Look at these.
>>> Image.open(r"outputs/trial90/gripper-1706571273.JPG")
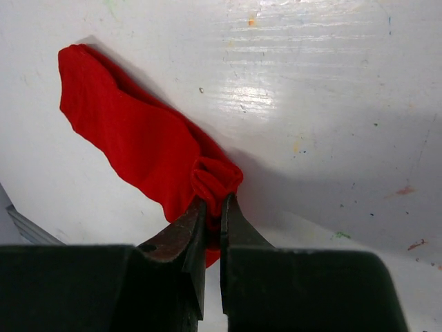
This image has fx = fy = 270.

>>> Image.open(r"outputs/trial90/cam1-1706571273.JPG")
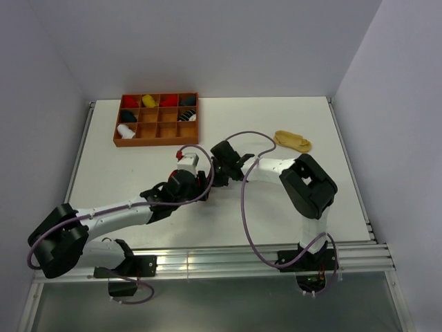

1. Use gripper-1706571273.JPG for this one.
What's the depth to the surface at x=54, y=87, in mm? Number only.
225
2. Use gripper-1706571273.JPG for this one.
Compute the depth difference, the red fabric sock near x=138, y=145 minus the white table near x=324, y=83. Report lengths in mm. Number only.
66
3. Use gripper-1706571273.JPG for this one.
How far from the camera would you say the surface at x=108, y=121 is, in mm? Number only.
175
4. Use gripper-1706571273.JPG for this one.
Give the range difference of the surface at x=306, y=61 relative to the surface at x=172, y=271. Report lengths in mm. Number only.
62
